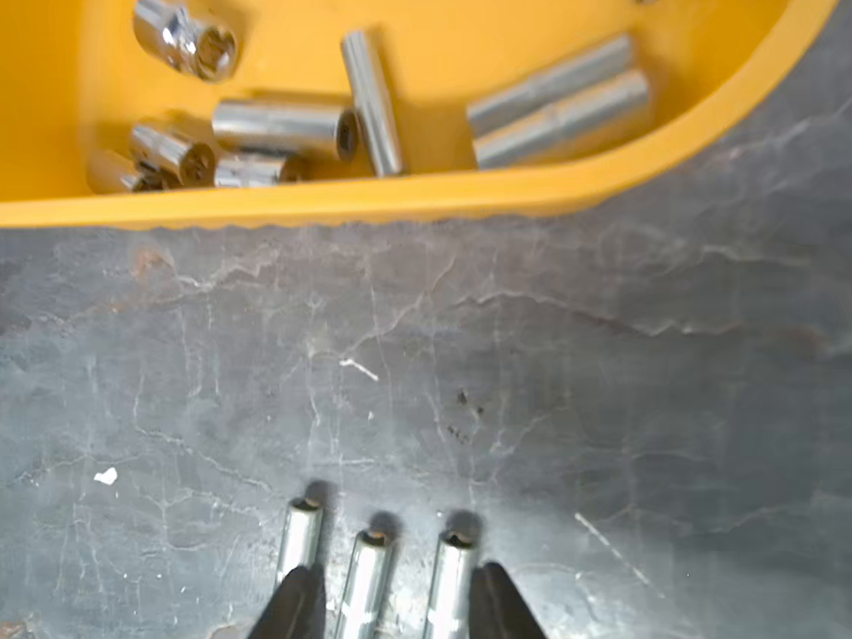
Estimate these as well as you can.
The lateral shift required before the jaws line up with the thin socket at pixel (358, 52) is 1.3cm to the left.
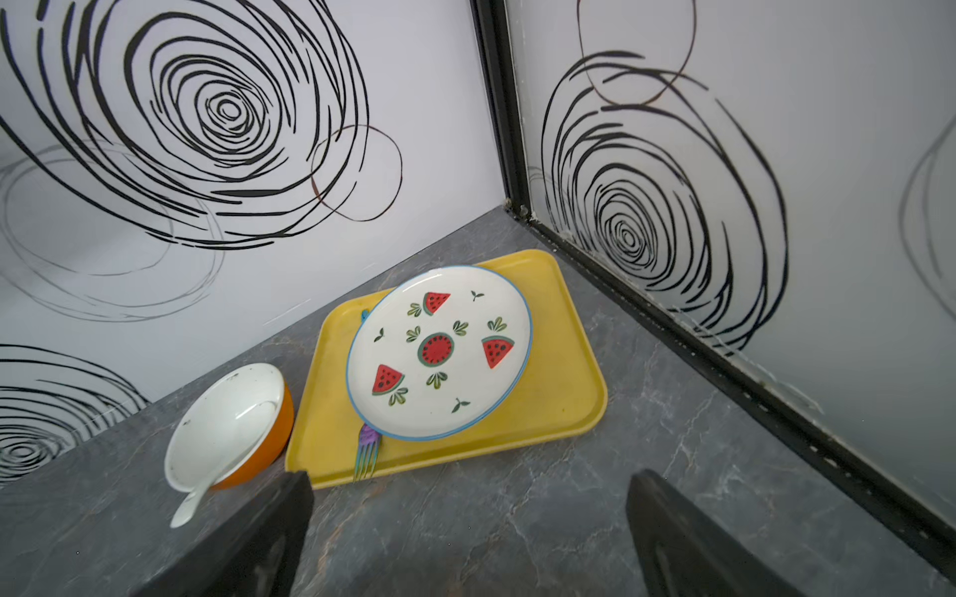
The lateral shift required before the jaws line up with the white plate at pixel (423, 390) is 4.7cm to the left.
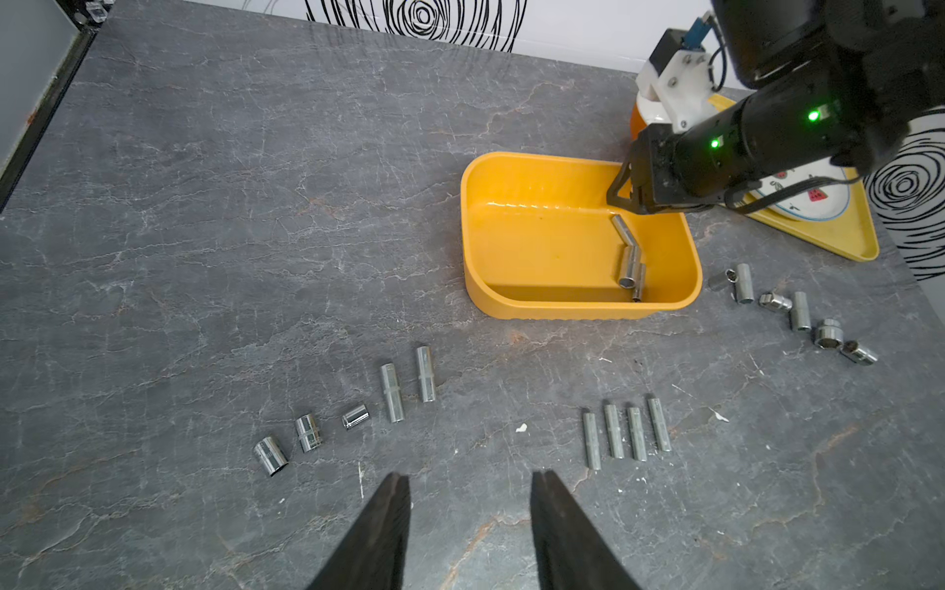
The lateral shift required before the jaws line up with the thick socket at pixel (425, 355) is 4.1cm to the left.
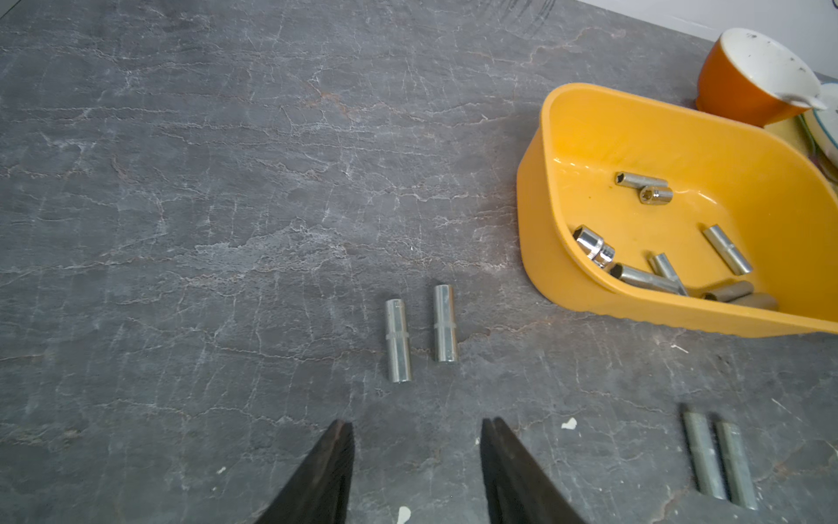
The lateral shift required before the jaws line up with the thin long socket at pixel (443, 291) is 1.9cm to the right.
